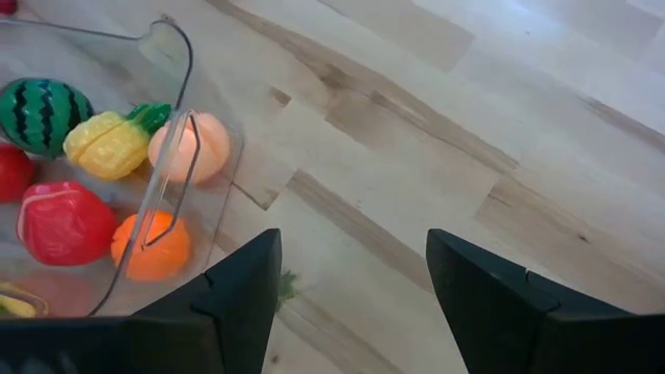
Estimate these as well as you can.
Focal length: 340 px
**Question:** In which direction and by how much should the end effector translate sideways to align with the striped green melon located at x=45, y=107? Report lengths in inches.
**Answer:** For the striped green melon located at x=45, y=107: 9 inches to the left.

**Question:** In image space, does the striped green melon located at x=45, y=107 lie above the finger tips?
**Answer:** Yes.

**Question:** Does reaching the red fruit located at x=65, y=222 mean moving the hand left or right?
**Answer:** The red fruit located at x=65, y=222? left.

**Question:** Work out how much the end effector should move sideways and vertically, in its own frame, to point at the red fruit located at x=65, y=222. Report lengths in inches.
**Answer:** To center the red fruit located at x=65, y=222 on the tool axis, the gripper moves 8 inches to the left and 2 inches down.

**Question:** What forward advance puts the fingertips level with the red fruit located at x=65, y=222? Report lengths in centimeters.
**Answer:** Approximately 11 centimeters.

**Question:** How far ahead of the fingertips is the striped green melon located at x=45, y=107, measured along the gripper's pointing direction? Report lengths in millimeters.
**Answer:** Still 161 millimeters.

